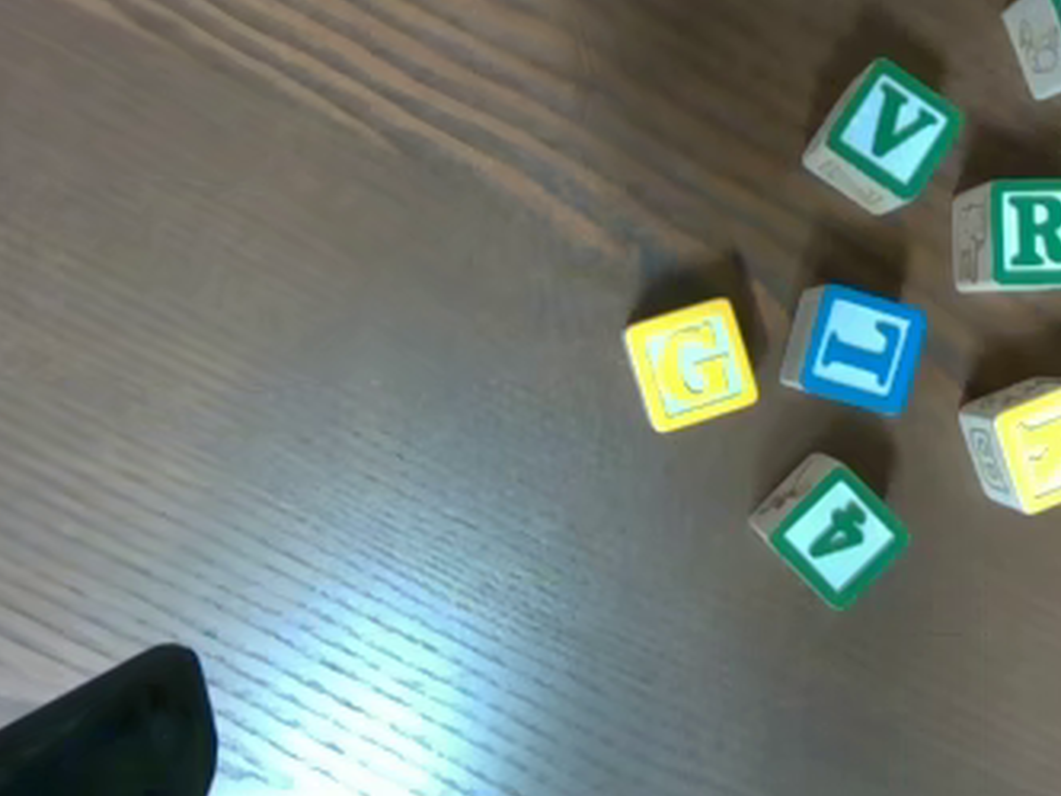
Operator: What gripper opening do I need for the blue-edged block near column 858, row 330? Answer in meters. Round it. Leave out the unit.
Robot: 0.03
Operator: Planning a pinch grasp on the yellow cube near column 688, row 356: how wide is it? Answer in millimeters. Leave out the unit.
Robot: 30
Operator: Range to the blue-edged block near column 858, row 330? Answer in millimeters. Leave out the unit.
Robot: 286
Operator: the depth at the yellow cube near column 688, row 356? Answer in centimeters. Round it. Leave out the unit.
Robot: 28
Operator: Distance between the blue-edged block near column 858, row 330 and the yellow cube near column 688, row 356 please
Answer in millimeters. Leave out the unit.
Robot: 47
